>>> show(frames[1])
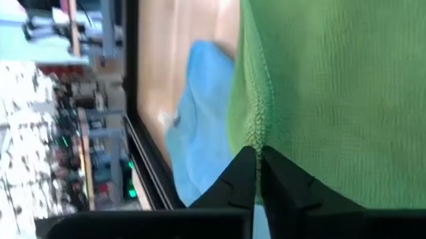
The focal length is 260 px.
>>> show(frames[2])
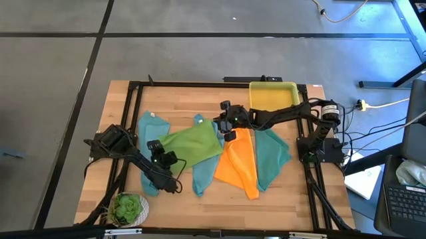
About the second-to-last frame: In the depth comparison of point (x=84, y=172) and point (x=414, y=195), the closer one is point (x=414, y=195).
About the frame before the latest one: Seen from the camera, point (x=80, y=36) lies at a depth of 2.85 meters.
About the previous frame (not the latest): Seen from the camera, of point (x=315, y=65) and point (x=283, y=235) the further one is point (x=315, y=65).
